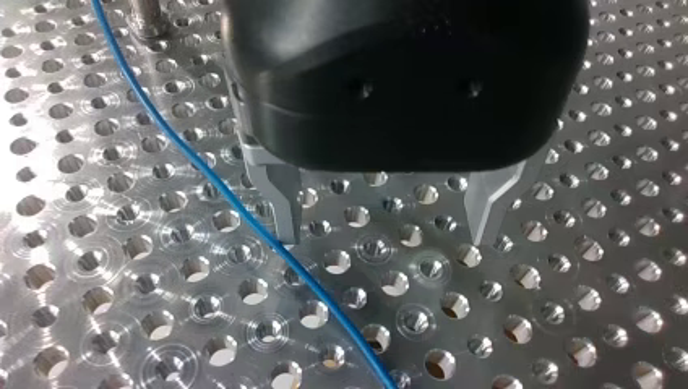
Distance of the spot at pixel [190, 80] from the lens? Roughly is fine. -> That's 21 cm.
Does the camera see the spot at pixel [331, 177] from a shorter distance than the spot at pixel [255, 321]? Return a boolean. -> false
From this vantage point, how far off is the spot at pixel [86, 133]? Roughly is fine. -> Maybe 18 cm.
